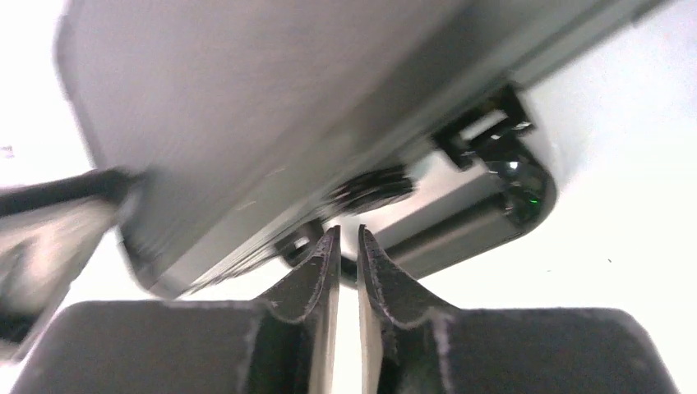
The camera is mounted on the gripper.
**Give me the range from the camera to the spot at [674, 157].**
Roughly 5.4 in.

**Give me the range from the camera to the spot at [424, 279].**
Roughly 8.3 in.

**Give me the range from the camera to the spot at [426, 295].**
Roughly 3.2 in.

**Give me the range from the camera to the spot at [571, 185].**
Roughly 6.3 in.

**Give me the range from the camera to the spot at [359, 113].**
Roughly 4.4 in.

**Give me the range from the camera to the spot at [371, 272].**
Roughly 3.8 in.

